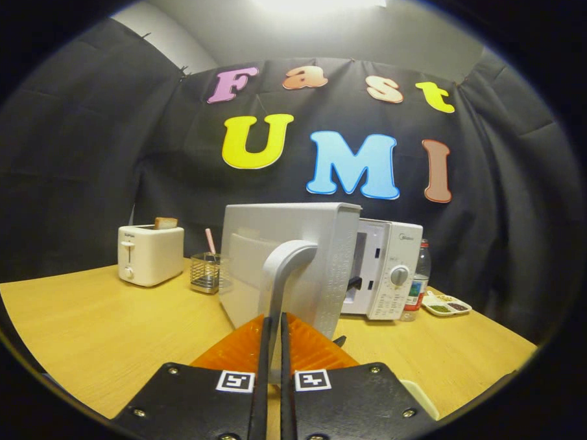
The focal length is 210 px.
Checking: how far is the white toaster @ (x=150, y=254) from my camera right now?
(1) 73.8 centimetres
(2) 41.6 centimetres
(2) 41.6 centimetres
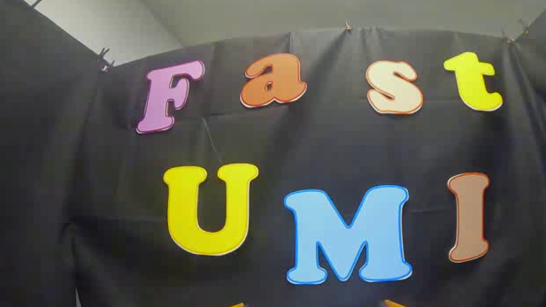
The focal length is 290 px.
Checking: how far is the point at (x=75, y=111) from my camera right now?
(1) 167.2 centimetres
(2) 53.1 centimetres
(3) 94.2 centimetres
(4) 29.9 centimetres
(3) 94.2 centimetres
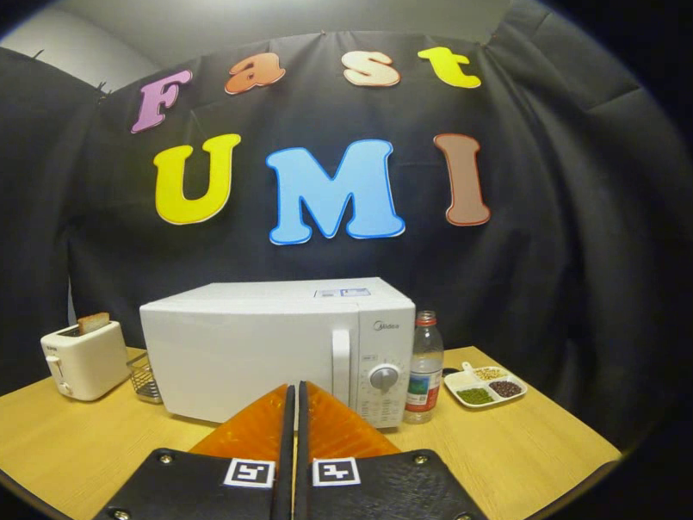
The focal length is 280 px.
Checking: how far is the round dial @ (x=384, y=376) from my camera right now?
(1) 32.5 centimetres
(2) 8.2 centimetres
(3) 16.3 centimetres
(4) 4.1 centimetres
(1) 32.5 centimetres
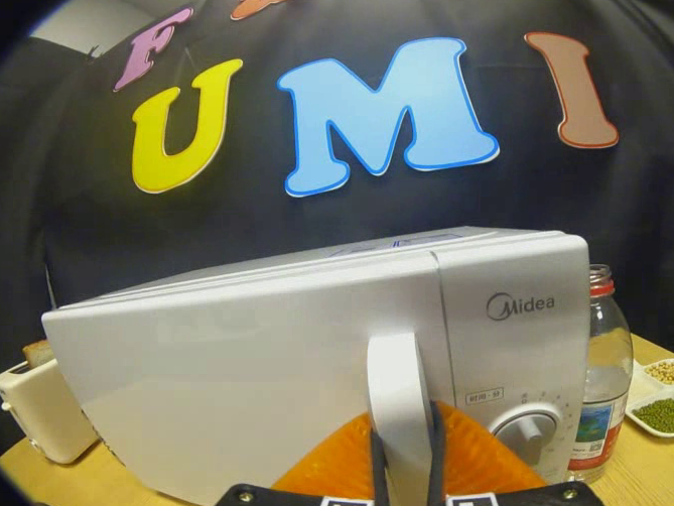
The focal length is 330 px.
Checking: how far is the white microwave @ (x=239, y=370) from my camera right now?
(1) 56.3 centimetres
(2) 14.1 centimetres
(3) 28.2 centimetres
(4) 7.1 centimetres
(2) 14.1 centimetres
